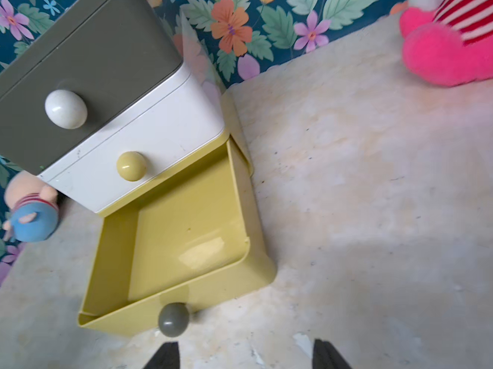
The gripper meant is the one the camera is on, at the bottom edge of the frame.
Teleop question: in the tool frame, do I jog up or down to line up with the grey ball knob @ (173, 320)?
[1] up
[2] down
2
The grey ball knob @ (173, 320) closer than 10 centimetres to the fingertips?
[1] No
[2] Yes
1
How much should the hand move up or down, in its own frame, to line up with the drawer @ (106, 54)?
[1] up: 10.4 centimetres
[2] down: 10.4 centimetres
1
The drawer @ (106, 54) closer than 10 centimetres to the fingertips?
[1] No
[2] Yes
1
